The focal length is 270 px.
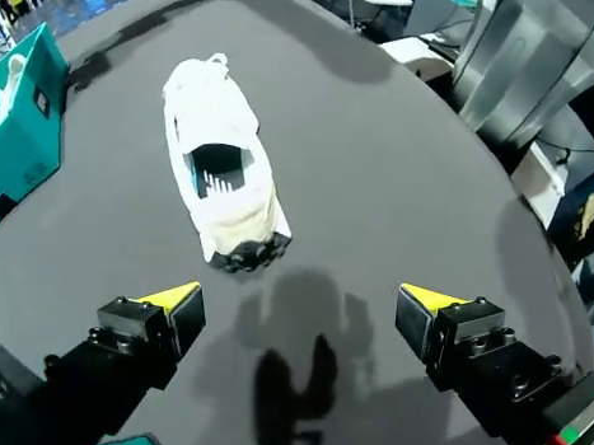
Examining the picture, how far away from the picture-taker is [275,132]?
33.4 cm

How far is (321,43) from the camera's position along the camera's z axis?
408 mm

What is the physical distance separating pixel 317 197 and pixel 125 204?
24.0 cm

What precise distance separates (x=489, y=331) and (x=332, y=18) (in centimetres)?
60.1

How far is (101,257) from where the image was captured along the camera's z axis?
26.4 cm

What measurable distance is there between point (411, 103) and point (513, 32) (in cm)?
36.3

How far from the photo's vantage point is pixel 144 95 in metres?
0.350

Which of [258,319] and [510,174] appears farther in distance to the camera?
[510,174]

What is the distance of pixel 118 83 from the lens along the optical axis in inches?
14.20

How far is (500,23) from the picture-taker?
0.364m

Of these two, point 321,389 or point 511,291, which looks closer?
point 321,389

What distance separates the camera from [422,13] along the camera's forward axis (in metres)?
0.804

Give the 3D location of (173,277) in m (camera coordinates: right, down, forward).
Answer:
(-0.133, 0.062, 0.266)

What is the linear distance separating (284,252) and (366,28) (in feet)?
6.642

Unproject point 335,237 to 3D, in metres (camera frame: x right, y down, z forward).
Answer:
(0.041, 0.016, 0.291)

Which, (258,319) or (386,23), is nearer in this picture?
(258,319)

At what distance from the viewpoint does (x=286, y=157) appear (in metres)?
0.322
